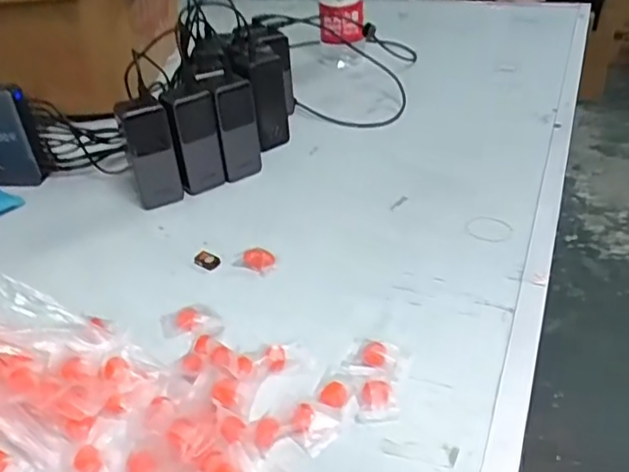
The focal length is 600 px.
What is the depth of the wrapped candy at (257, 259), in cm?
63.9
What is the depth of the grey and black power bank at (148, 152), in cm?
74.0
